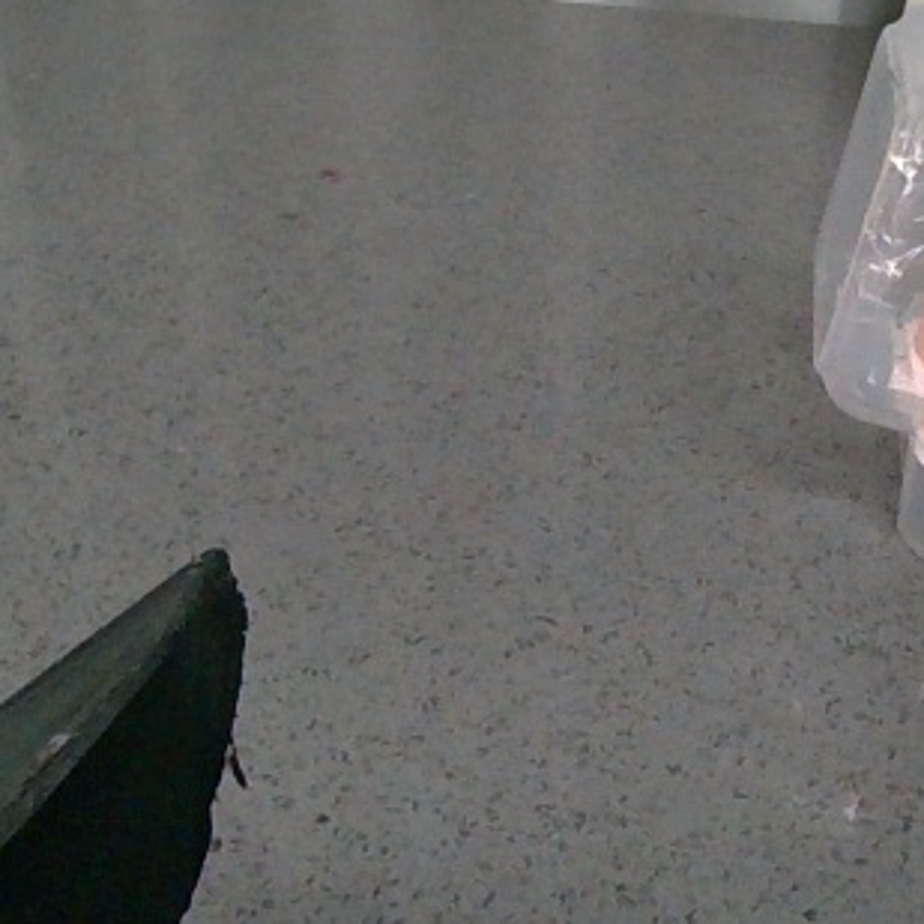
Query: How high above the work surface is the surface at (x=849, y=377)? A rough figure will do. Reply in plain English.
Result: Relative to the work surface, the height of the surface at (x=849, y=377) is 5 centimeters.
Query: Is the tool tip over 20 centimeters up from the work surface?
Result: no
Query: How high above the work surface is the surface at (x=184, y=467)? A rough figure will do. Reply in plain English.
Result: Relative to the work surface, the height of the surface at (x=184, y=467) is 0 centimeters.
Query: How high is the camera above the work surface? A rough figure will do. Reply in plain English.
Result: The lens's height over the work surface is 22 centimeters.
